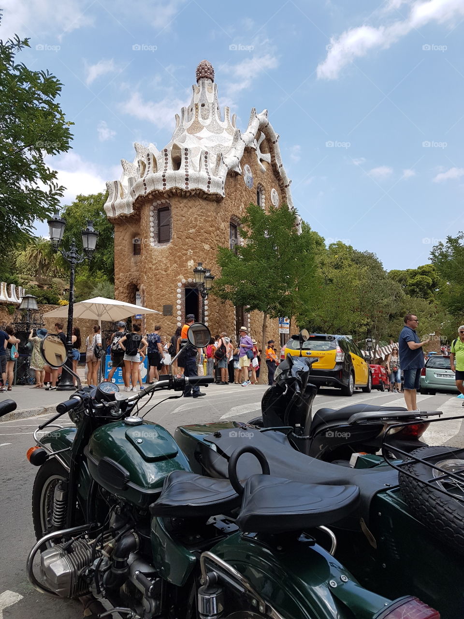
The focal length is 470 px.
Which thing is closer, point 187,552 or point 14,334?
point 187,552

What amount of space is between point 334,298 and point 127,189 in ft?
53.4

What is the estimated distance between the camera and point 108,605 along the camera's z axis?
2324mm

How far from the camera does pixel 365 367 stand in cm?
1387

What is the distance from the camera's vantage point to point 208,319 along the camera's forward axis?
942 inches

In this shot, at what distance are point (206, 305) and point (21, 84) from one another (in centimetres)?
1435

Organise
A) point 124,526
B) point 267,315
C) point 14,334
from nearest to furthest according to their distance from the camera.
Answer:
point 124,526 → point 14,334 → point 267,315

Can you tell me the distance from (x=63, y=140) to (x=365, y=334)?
3680 centimetres

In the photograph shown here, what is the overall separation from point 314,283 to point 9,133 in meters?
15.2

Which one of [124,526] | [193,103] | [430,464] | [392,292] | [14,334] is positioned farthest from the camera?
[392,292]

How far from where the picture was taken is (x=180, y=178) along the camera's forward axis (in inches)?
939

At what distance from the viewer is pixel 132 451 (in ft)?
6.70

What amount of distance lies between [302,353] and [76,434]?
9760 mm

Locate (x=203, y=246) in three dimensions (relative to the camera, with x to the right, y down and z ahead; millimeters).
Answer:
(-1506, -3279, 24500)

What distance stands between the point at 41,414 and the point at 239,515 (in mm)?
8463

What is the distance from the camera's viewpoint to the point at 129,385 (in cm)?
1190

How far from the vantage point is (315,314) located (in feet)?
96.2

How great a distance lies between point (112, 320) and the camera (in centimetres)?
1609

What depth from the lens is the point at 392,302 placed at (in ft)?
133

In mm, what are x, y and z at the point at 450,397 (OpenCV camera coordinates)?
(5716, 2310, 12250)

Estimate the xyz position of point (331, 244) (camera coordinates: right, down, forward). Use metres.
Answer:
(11.21, -7.34, 52.78)

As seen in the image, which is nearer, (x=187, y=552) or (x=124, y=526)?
(x=187, y=552)
